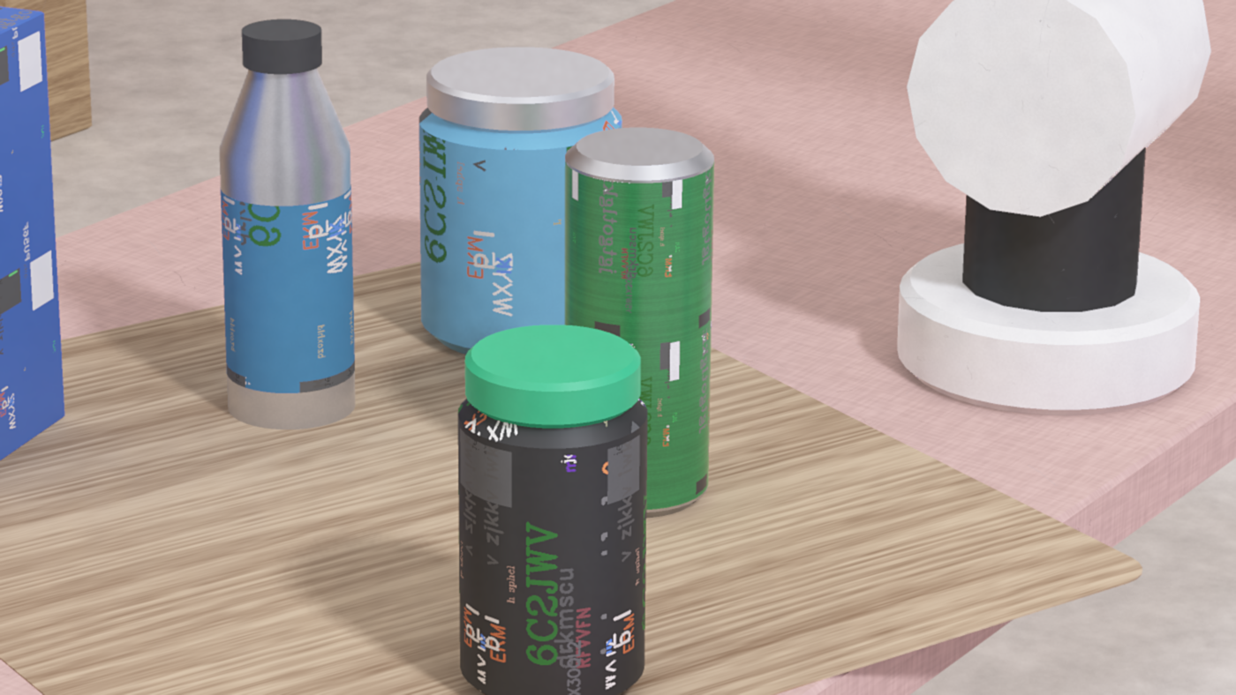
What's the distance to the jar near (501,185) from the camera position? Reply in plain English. The jar near (501,185) is at a depth of 1.38 m.
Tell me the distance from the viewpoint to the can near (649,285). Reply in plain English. The camera depth at the can near (649,285) is 1.23 m.
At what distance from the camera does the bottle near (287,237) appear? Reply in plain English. In this image, the depth of the bottle near (287,237) is roughly 1.32 m.
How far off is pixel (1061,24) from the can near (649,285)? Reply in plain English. Taking depth into account, the can near (649,285) and pixel (1061,24) are 0.20 m apart.
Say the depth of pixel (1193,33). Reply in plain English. Looking through the camera, pixel (1193,33) is about 1.38 m away.
